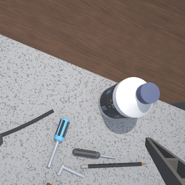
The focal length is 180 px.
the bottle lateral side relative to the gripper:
right
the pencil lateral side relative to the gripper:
right
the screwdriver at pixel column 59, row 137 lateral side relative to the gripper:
left
